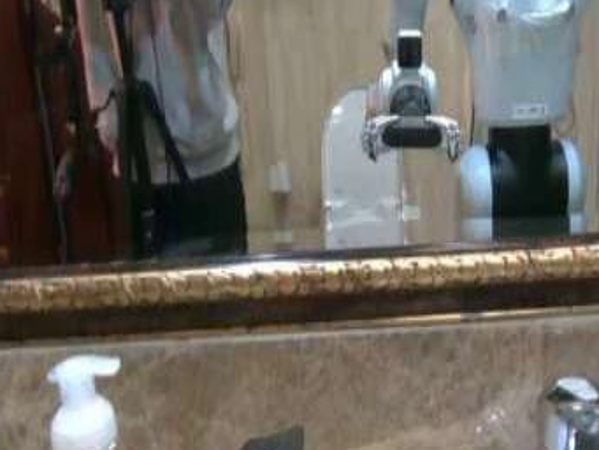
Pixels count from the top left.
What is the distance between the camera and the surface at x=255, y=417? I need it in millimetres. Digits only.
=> 478
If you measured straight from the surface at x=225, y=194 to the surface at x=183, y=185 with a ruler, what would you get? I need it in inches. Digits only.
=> 3.9
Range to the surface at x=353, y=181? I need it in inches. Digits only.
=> 88.1
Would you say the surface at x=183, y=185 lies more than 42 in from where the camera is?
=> yes
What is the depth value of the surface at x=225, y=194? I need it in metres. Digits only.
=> 1.493
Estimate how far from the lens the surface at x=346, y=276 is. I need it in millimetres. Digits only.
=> 438
